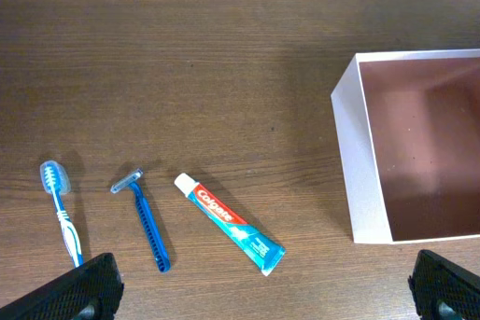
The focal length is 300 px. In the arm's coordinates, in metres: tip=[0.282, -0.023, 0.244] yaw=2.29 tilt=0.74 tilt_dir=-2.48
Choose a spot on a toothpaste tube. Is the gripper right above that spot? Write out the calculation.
Toothpaste tube: pixel (264, 252)
Going straight down, the gripper lands at: (253, 255)
Gap right in the image ≈ 0.012 m
Gap up in the image ≈ 0.003 m
Image right, in the arm's axes = (cos(yaw), sin(yaw)) = (cos(2.29), sin(2.29)) = (-0.659, 0.752)
Image up, in the arm's axes = (-sin(yaw), cos(yaw)) = (-0.752, -0.659)
Move = gap right × image right + gap up × image up = 0.012 × (-0.659, 0.752) + 0.003 × (-0.752, -0.659) = (-0.010, 0.007) m
New position = tip + move = (0.282, -0.023) + (-0.010, 0.007) = (0.272, -0.016) m
Distance to move = √((-0.010)² + 0.007²) = 0.012 m
Lined up (within 0.02 m)? 0.012 < 0.02, so yes
